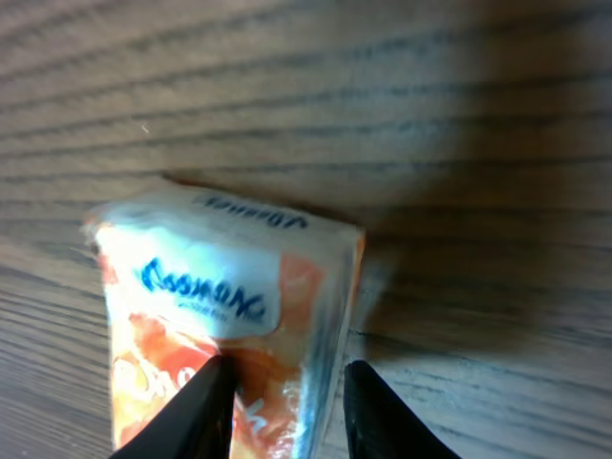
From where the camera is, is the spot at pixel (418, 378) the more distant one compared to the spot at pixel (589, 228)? yes
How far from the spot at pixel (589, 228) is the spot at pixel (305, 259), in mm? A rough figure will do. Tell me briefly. Estimated: 51 millimetres.
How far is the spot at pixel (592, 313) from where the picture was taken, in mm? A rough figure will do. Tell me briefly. Estimated at 80 millimetres.
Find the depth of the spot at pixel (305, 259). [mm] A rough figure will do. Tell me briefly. It's about 82 millimetres away.
